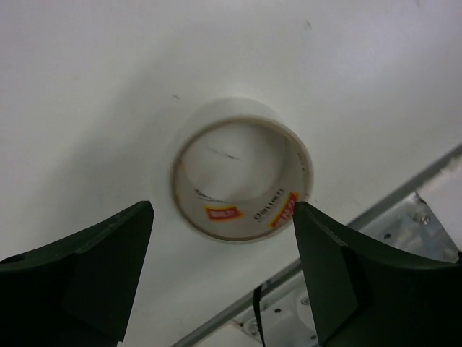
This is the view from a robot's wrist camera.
Prompt: In this image, is the white tape roll near x=242, y=170 narrower than 3.5 cm? (yes/no)
Response: No.

